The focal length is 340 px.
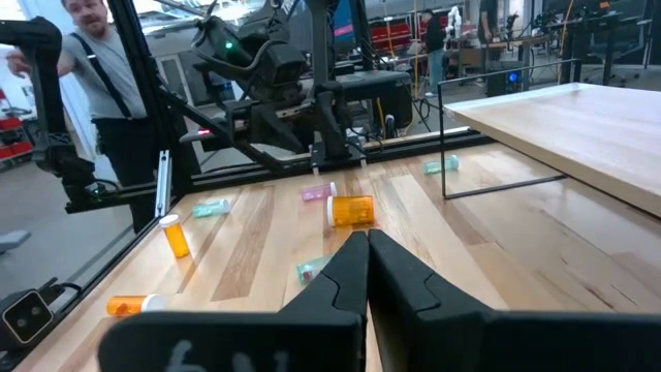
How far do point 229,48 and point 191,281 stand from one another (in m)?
0.317

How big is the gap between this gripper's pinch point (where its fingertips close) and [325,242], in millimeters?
374

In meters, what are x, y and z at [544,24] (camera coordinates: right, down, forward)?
(2.413, -1.890, 3.793)

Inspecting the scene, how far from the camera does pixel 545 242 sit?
395 millimetres

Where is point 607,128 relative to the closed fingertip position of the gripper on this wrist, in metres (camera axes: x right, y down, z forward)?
(0.230, -0.071, 0.181)

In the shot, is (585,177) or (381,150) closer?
(585,177)

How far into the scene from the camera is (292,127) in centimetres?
50.4

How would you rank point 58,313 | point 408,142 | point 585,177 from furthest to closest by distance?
point 408,142
point 58,313
point 585,177

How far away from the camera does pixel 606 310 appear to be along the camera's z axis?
293mm

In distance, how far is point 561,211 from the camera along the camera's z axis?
45.0 cm

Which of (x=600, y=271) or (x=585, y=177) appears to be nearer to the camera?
(x=585, y=177)

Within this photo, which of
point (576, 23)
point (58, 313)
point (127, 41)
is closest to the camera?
point (58, 313)

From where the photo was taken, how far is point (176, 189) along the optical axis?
76.5cm

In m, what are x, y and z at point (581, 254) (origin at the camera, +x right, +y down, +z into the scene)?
(0.273, 0.073, 0.364)

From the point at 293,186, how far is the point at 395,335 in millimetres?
640

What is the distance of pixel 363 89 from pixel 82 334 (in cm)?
102.8

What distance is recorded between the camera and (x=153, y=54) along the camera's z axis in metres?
0.683

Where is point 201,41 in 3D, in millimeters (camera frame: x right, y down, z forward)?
(-186, -204, 460)

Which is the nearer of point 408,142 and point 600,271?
point 600,271

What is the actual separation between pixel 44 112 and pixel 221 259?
0.570 meters

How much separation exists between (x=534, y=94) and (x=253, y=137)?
1.285 ft

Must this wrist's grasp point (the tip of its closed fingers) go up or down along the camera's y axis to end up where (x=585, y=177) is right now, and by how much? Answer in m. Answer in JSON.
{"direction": "up", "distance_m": 0.026}

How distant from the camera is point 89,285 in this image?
467 millimetres

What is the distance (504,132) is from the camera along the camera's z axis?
12.96 inches

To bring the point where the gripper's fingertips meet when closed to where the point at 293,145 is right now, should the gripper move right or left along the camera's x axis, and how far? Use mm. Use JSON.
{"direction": "left", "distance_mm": 65}

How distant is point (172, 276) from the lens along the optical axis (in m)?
0.459

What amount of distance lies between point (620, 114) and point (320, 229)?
38.3cm
